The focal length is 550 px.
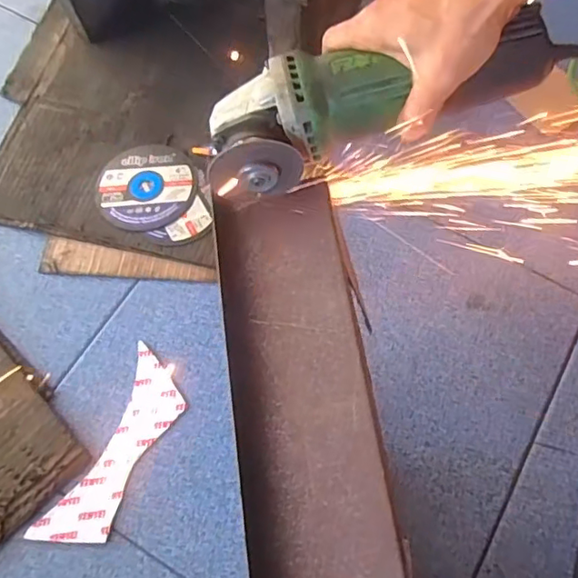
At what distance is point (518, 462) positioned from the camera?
475mm

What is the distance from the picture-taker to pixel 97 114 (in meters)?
0.636

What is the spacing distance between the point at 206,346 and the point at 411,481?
0.223 meters

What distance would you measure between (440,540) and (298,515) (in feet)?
0.639

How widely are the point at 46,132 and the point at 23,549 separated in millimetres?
420

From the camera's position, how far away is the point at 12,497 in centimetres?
49.1

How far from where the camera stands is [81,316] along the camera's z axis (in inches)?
21.89

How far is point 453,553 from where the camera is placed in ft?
1.491

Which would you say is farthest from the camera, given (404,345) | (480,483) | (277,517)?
(404,345)

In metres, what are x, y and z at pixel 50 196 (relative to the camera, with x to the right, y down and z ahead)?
(-0.246, -0.097, 0.601)

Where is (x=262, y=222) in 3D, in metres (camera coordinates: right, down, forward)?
(-0.017, -0.049, 0.404)

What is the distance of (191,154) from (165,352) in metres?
0.214

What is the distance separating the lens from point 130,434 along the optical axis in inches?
19.97

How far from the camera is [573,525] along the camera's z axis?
45.6cm

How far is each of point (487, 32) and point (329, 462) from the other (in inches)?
10.96

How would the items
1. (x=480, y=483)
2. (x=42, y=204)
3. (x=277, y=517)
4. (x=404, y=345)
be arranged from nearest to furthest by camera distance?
1. (x=277, y=517)
2. (x=480, y=483)
3. (x=404, y=345)
4. (x=42, y=204)

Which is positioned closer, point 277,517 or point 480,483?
point 277,517

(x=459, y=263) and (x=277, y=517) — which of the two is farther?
(x=459, y=263)

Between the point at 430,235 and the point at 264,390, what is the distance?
280 millimetres

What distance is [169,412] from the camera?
0.512m

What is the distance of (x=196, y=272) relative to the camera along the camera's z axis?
1.835 feet

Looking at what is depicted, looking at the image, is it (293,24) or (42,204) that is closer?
(293,24)

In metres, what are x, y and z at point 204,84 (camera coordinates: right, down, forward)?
(-0.092, -0.234, 0.639)
